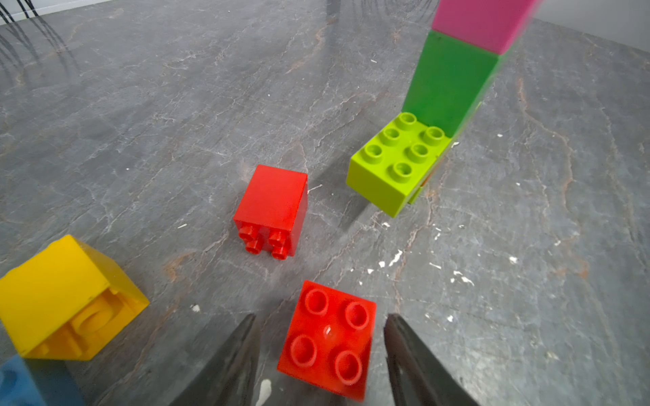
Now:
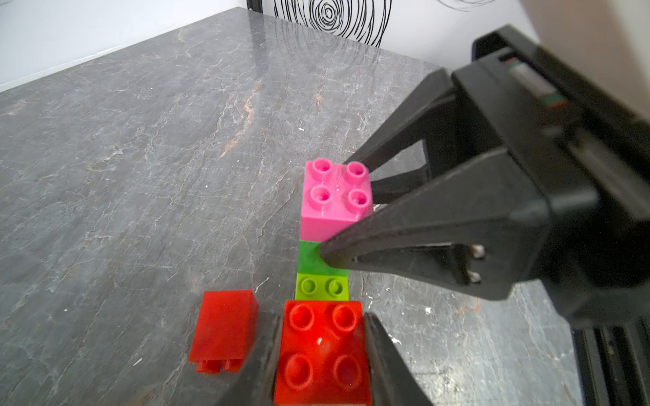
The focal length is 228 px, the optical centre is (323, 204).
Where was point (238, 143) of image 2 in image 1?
[305, 64]
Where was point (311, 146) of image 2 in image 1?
[383, 77]
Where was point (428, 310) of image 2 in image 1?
[513, 259]
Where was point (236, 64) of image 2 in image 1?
[311, 0]
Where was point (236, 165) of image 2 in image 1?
[300, 82]
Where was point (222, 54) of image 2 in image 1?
out of view
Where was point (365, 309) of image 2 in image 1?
[430, 238]
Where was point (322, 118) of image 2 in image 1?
[397, 54]
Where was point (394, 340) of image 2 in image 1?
[465, 279]
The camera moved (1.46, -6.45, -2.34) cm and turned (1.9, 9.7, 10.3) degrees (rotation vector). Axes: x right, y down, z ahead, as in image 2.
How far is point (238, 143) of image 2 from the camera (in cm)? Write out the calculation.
In image 1: (305, 64)
Lens distortion: small, but non-square pixels can throw off triangulation
Depth ≈ 29.0 cm
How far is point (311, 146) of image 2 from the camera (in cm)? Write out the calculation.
In image 1: (383, 77)
Lens distortion: small, but non-square pixels can throw off triangulation
Depth ≈ 30.0 cm
